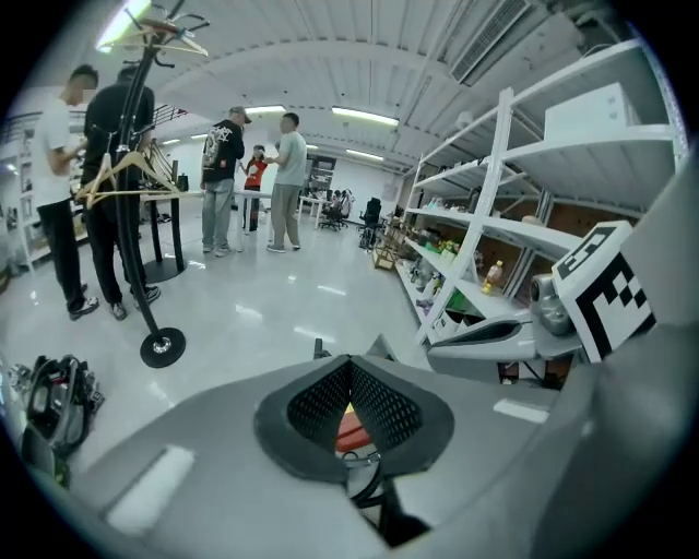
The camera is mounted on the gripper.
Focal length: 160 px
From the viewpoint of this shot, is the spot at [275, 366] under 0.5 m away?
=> No.
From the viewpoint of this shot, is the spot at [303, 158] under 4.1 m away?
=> Yes.
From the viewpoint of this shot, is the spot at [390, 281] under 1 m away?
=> No.
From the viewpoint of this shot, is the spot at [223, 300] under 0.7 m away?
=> No.
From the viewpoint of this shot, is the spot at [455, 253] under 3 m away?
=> Yes.
